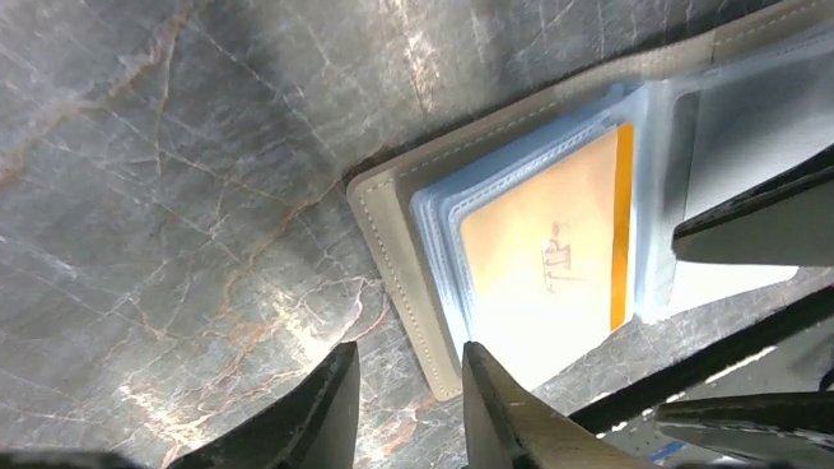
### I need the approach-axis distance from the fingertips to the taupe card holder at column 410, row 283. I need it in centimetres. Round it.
~3 cm

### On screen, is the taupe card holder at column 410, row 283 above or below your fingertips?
above

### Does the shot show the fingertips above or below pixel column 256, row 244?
below

